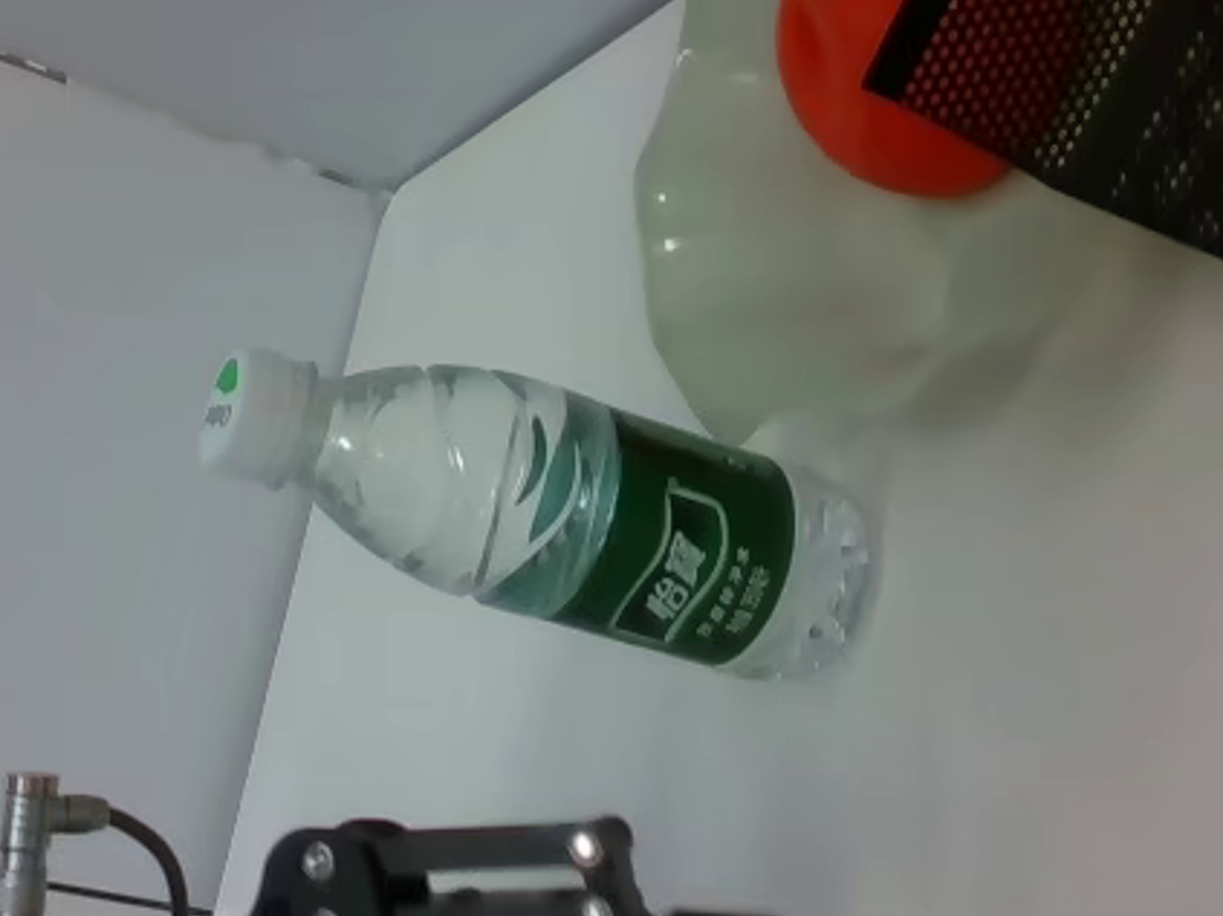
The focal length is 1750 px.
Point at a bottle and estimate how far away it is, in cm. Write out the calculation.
Location: (527, 498)
Edges: (212, 399), (866, 603)
Apparent size = sqrt((866 - 212)**2 + (603 - 399)**2) = 685 px
Physical size ~ 17.9 cm
Distance from the camera = focal length * physical size / apparent size = 1750 * 17.9 / 685 = 45.7 cm
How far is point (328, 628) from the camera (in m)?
0.863
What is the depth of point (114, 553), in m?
0.908
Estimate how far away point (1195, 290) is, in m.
0.387
